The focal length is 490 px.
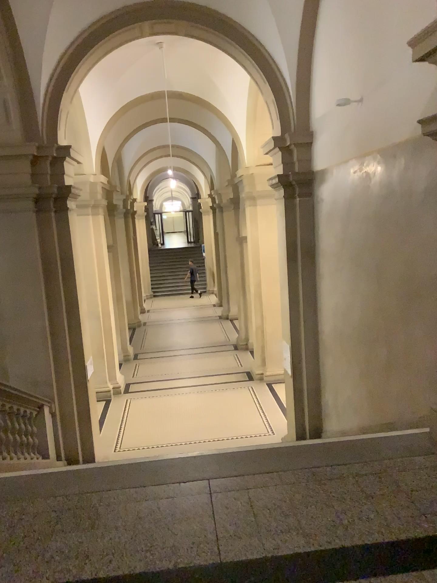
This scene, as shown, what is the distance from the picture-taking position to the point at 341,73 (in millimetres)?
4520

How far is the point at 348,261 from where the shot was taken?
4.98 meters

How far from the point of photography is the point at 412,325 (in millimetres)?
3980

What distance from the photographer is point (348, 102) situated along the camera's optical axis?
4492 millimetres

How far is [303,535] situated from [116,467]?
126cm

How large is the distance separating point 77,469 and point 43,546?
679 millimetres

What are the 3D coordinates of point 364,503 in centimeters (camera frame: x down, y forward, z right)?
(108, 245, 73)

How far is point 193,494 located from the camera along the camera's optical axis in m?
2.64

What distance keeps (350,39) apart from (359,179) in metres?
1.25

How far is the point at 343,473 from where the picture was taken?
2748mm

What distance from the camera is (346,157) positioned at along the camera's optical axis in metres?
4.72

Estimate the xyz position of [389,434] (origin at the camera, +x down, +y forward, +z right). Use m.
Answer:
(0.95, 3.17, 1.11)

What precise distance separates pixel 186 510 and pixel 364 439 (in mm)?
1256

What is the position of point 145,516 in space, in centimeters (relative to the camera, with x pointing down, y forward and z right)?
(115, 246, -37)

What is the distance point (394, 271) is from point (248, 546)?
269 centimetres

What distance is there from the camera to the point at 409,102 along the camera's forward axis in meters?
3.64

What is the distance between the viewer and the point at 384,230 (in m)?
4.21
